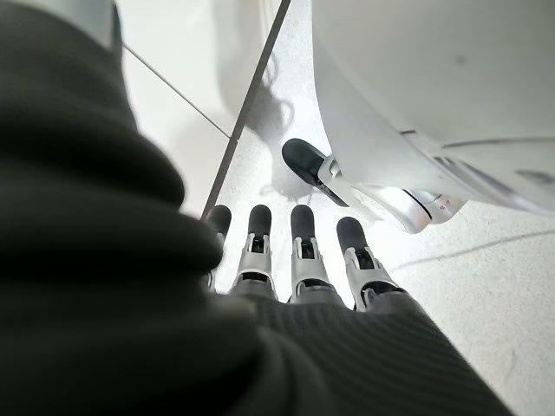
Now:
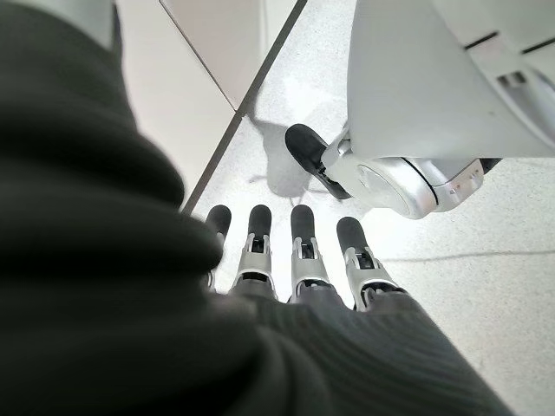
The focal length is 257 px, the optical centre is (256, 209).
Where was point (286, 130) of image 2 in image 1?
[282, 146]
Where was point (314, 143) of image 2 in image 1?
[311, 156]
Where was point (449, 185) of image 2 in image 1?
[438, 202]
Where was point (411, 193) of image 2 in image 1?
[404, 213]
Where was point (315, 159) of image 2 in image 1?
[313, 171]
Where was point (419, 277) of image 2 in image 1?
[435, 275]
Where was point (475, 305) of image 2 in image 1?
[497, 296]
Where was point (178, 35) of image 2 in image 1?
[163, 87]
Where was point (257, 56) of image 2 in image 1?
[243, 83]
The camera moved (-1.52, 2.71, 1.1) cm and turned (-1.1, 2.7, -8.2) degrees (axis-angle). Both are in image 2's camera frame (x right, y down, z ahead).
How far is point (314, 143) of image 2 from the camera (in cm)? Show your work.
In image 1: (311, 156)
Lens distortion: small
Corrected for the turn = (311, 156) rotated by (1.1, -2.7, 8.2) degrees = (306, 159)
Parallax in y = 159 - 143 = 16 px
Pixels from centre = 159 - 209 = -50 px
Depth = (focal length · move down - pixels from centre · move ahead) / parallax = (257 · 2.71 - (-50) · 1.1) / 16 = (696.47 - (-55)) / 16 = 751.47 / 16 = 47.0 cm
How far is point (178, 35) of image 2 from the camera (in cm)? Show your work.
In image 1: (163, 87)
Lens distortion: small
Corrected for the turn = (163, 87) rotated by (1.1, -2.7, 8.2) degrees = (167, 66)
Parallax in y = 66 - 35 = 31 px
Pixels from centre = 66 - 209 = -143 px
Depth = (focal length · move down - pixels from centre · move ahead) / parallax = (257 · 2.71 - (-143) · 1.1) / 31 = (696.47 - (-157.3)) / 31 = 853.77 / 31 = 27.5 cm
